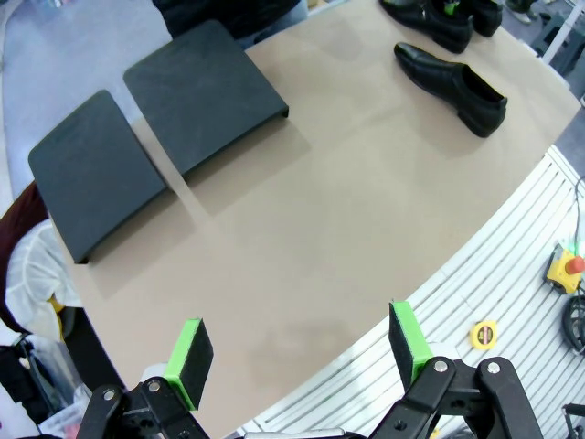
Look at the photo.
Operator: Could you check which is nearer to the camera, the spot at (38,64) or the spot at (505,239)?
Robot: the spot at (505,239)
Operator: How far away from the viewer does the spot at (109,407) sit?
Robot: roughly 103 mm
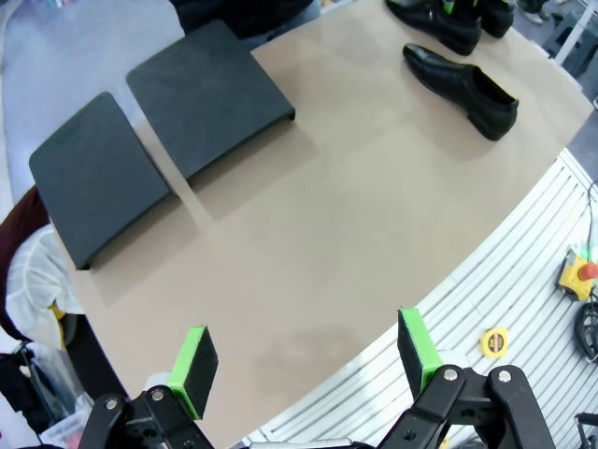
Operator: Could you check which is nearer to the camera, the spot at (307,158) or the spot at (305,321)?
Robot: the spot at (305,321)
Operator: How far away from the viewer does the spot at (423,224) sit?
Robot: roughly 532 mm
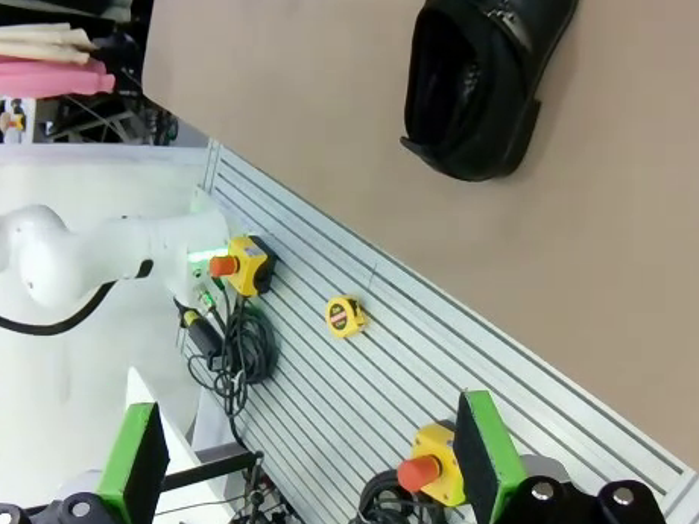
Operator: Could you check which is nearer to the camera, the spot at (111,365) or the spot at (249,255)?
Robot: the spot at (249,255)
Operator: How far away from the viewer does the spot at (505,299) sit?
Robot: roughly 452 mm
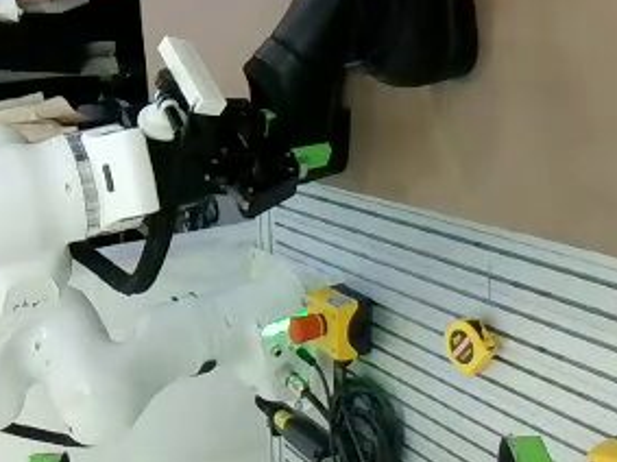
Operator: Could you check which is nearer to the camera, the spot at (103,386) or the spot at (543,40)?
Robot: the spot at (543,40)
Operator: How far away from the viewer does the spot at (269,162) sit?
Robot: roughly 681 mm
